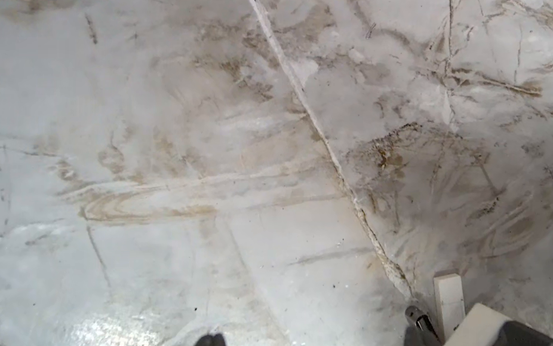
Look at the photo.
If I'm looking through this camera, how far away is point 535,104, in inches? 11.2 inches
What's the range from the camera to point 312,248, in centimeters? 27.0 centimeters
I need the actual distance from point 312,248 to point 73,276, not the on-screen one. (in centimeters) 14.2 centimeters
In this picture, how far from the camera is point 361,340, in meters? 0.277 meters
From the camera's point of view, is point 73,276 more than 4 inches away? yes
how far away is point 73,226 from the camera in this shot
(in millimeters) 253 millimeters
